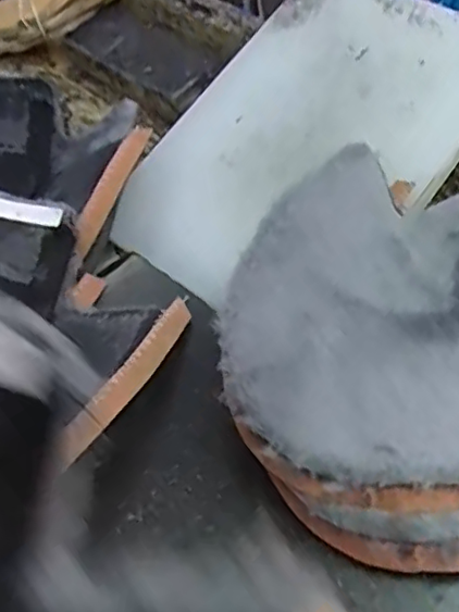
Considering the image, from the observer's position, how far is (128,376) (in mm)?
370

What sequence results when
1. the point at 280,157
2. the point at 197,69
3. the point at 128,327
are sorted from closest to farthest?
1. the point at 128,327
2. the point at 280,157
3. the point at 197,69

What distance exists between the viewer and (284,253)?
1.206ft

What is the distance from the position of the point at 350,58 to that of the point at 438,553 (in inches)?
14.26

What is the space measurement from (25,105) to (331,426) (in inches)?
13.76

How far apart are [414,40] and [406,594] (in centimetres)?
38.6

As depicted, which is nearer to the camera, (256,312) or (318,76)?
(256,312)

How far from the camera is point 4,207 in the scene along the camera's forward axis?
1.378 ft

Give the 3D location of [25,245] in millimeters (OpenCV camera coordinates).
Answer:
(-128, -38, 412)

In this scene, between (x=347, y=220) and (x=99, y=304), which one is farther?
(x=99, y=304)

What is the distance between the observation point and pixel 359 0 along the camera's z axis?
516mm

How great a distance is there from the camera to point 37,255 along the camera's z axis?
1.351ft

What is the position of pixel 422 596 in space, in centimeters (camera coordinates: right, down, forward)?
(9.5, 14.2, 31.7)

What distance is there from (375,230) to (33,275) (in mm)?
211

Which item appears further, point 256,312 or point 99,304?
point 99,304

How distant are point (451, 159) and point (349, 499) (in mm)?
260

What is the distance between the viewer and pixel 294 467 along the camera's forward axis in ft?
1.016

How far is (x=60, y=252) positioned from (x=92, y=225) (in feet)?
0.161

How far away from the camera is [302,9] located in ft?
1.731

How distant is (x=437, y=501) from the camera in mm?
313

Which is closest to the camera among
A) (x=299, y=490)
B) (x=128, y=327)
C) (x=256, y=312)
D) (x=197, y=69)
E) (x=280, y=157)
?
(x=299, y=490)

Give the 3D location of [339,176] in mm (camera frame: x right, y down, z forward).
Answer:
(68, -80, 397)

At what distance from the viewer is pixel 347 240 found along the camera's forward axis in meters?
0.377
